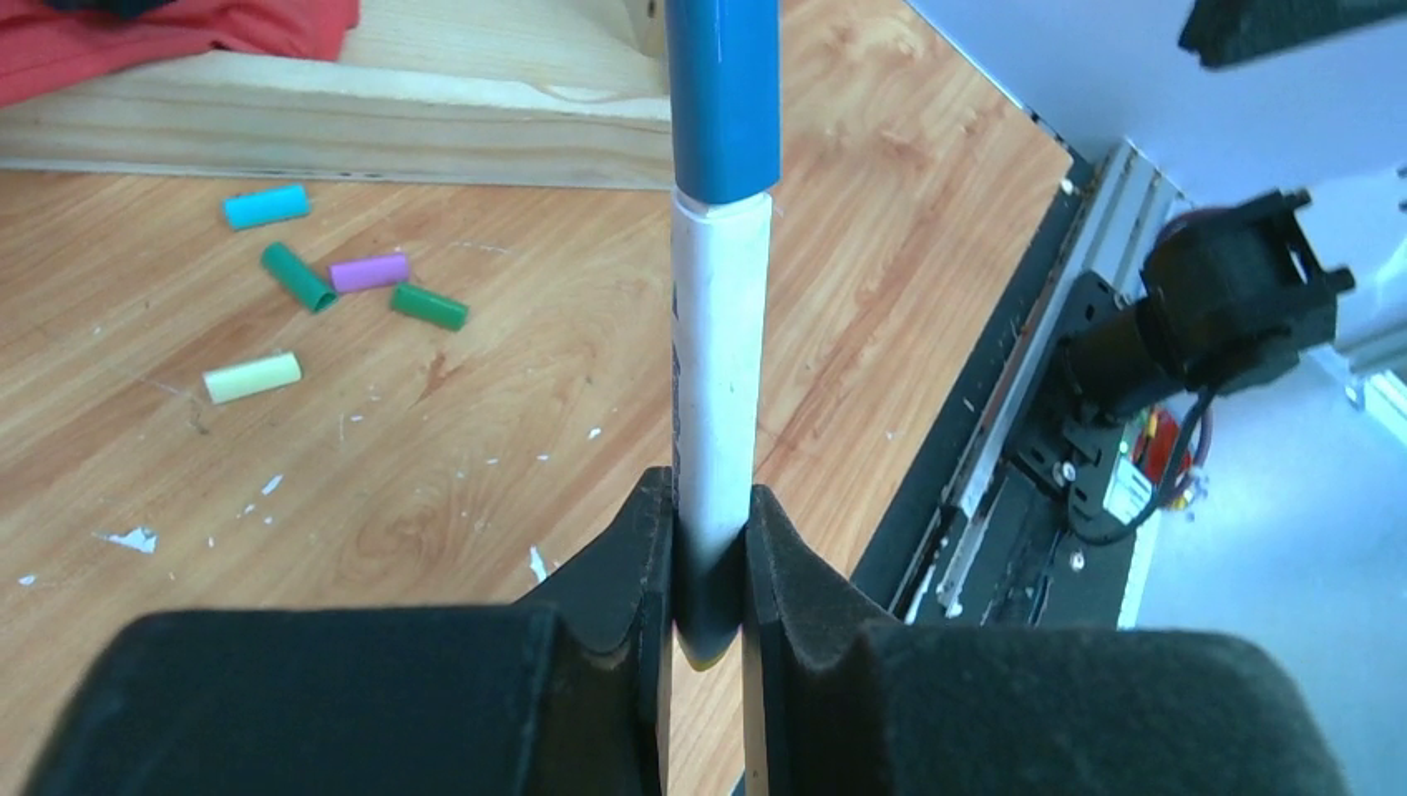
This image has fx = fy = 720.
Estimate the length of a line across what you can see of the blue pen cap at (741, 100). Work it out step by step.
Real span ≈ 1.2 cm
Opposite edges: (671, 102), (780, 100)
Span in pixels = √((780 − 671)² + (102 − 100)²) = 109 px
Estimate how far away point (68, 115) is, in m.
0.252
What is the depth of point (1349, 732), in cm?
44.9
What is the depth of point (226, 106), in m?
0.266
